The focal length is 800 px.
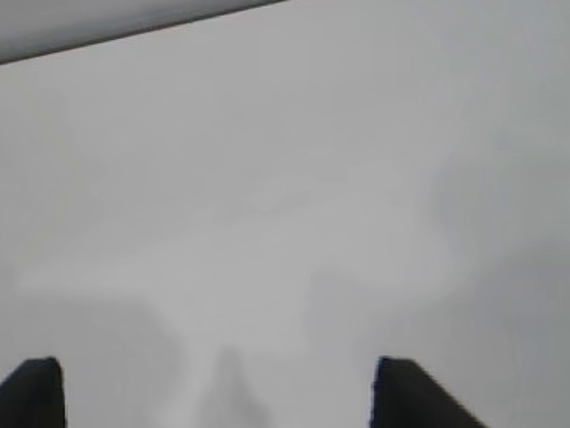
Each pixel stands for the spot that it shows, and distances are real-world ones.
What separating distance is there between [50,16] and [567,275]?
24.4 cm

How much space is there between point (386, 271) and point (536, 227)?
0.066 m

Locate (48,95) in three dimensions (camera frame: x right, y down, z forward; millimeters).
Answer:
(-98, -49, 327)

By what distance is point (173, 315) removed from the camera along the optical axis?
285 millimetres

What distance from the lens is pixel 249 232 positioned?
0.300 m

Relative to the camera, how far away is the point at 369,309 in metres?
0.299

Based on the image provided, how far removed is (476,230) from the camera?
1.066 feet

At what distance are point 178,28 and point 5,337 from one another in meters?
0.151

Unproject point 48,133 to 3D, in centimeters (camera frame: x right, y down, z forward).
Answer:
(-9.6, -3.3, 31.9)

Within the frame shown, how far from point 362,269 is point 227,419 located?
0.250 feet

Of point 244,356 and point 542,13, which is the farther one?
point 542,13

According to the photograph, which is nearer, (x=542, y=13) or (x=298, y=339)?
(x=298, y=339)

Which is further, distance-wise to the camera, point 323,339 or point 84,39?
point 84,39

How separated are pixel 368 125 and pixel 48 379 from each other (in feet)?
0.810

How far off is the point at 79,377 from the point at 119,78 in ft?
0.425

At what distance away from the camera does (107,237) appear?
0.294 metres

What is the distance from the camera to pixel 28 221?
0.980 feet

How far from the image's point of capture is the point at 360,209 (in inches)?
12.34

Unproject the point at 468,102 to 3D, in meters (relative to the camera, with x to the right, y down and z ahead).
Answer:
(0.077, -0.047, 0.348)

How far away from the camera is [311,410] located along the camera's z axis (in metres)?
0.277

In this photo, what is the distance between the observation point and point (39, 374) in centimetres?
10.9
